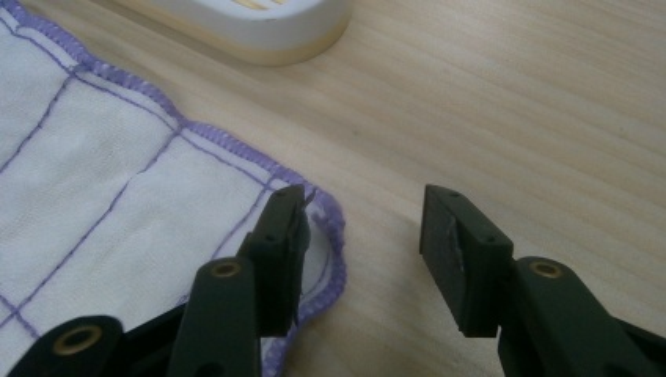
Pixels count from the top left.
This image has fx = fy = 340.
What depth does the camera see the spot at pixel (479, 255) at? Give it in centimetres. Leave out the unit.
6.9
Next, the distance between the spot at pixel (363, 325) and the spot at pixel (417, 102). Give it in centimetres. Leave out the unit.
8.9
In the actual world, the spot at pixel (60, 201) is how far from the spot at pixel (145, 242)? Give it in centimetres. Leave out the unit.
4.1
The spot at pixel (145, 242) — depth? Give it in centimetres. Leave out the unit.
12.6
